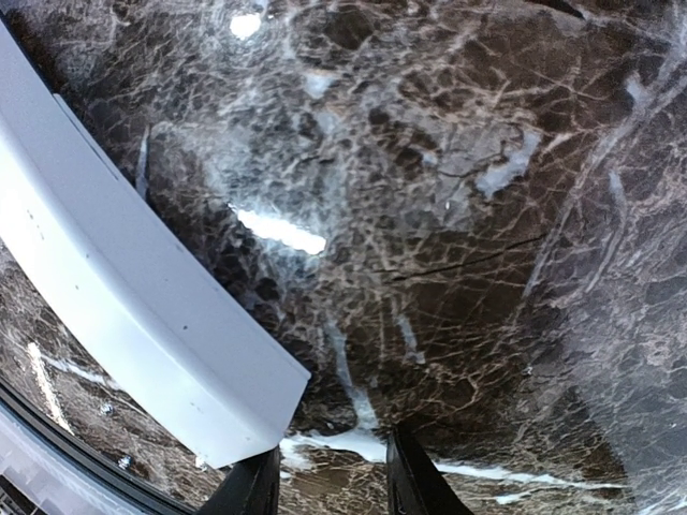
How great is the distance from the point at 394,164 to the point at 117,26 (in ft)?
0.23

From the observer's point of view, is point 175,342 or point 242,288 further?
point 242,288

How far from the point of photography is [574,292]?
66 millimetres

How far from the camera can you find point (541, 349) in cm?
7.3

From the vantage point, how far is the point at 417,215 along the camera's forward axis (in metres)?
0.07

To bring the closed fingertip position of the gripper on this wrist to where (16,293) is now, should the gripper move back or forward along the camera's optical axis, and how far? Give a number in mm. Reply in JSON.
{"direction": "forward", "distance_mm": 23}

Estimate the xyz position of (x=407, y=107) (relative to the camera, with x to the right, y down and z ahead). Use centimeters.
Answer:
(1.3, -2.6, 6.0)

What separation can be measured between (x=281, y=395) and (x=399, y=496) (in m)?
0.04

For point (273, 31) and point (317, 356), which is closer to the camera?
point (273, 31)

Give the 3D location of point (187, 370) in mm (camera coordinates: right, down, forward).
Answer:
(-27, 21, 63)

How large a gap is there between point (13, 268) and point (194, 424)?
11.4cm

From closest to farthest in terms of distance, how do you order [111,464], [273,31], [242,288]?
[273,31] → [242,288] → [111,464]

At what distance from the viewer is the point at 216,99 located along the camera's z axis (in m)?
0.07

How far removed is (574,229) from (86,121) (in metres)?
0.12

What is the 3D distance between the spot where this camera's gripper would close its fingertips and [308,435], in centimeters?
1.1

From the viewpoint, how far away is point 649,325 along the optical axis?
6.4 cm

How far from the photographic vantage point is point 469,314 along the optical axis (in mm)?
73

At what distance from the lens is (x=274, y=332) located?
87 mm

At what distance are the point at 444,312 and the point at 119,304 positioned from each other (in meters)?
0.07

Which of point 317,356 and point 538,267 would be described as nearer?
point 538,267

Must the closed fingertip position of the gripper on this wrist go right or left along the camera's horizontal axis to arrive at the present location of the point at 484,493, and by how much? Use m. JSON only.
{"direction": "right", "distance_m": 0.050}

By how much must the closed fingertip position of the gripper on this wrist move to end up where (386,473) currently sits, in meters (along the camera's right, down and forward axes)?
(0.017, 0.016, 0.008)

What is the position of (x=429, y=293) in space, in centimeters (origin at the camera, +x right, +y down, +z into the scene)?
(2.0, 0.7, 7.4)

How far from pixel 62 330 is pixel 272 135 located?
0.385 ft

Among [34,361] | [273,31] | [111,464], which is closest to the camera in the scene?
[273,31]

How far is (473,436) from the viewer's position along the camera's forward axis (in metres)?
0.09

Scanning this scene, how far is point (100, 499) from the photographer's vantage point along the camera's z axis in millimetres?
195
